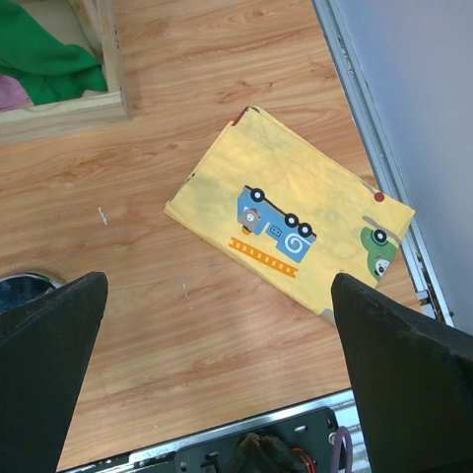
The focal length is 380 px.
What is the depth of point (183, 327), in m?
0.486
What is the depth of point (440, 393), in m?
0.074
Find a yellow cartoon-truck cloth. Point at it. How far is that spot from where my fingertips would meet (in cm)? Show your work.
Where the fingertips would meet: at (217, 284), depth ≈ 14.9 cm
Yellow cartoon-truck cloth: at (264, 196), depth ≈ 50.9 cm
Ahead = object depth - fingertip depth = 50.9 - 14.9 = 36.0 cm
Right of the fingertips ≈ 4.6 cm
Down from the fingertips ≈ -6.9 cm
Straight-line distance = √(ahead² + right² + down²) = √(36.0² + 4.6² + (-6.9)²) = 36.9 cm
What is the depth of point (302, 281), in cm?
48.6
